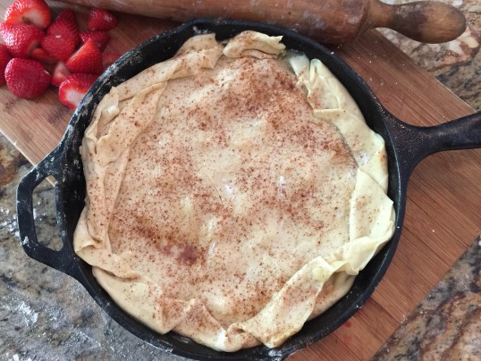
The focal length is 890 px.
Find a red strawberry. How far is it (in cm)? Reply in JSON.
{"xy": [29, 12], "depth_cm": 81.8}
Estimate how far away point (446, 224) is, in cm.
79.1
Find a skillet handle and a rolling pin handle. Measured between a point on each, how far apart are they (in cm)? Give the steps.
Skillet handle: pixel (29, 219), depth ≈ 72.8 cm
Rolling pin handle: pixel (418, 20), depth ≈ 78.2 cm
Difference in the image plane ≈ 37.3 cm
Depth difference = 78.2 - 72.8 = 5.4 cm
Total distance = √(difference in the image plane² + depth difference²) = √(37.3² + 5.4²) = 37.7 cm
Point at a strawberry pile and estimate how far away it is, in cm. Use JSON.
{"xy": [45, 52], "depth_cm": 82.6}
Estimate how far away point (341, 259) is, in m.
0.73
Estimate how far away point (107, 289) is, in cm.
72.9
